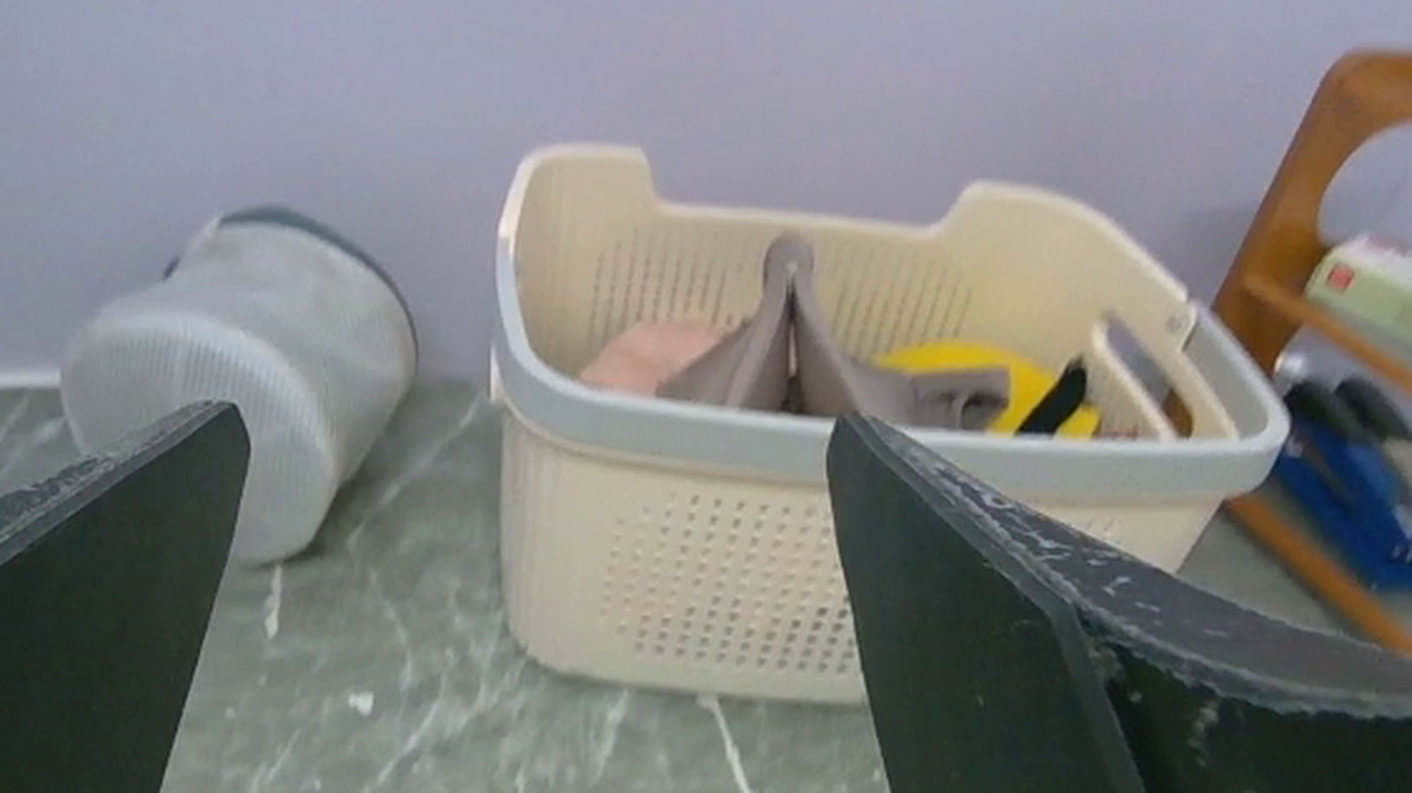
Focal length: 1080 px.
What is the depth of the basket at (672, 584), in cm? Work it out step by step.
Actual span ~ 34.2 cm
Edge pixels: (502, 404), (1260, 477)
Span in pixels = sqrt((1260 - 502)**2 + (477 - 404)**2) = 762 px
Depth = focal length * actual span / span in pixels = 1080 * 34.2 / 762 = 48.5 cm
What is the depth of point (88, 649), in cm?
10.3
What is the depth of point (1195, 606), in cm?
8.3
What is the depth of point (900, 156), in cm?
76.5
